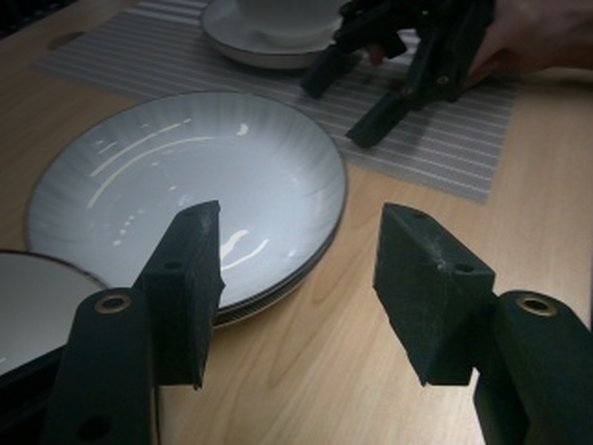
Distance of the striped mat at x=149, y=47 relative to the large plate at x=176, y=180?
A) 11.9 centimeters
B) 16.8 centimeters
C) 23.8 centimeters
C) 23.8 centimeters
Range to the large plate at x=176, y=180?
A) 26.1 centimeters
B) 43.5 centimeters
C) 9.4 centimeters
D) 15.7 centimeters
A) 26.1 centimeters
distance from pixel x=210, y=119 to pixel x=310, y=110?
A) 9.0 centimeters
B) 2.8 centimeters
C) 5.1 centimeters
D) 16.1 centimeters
A) 9.0 centimeters
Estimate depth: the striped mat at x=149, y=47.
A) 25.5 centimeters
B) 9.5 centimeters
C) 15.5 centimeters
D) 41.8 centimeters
D) 41.8 centimeters
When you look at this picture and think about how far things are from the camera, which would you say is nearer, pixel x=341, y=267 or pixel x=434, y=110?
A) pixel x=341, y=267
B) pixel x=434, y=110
A) pixel x=341, y=267
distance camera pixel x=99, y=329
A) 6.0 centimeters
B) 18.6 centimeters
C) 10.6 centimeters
A) 6.0 centimeters
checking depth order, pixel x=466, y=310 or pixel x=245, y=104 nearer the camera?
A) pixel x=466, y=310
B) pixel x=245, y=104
A) pixel x=466, y=310
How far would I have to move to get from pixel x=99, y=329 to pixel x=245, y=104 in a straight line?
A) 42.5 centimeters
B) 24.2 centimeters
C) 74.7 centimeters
B) 24.2 centimeters
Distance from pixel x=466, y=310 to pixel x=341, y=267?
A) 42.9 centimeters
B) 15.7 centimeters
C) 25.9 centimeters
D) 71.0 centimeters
B) 15.7 centimeters
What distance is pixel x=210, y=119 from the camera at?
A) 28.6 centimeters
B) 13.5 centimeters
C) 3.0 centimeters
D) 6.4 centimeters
A) 28.6 centimeters
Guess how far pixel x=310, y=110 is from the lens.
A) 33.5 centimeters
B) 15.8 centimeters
A) 33.5 centimeters
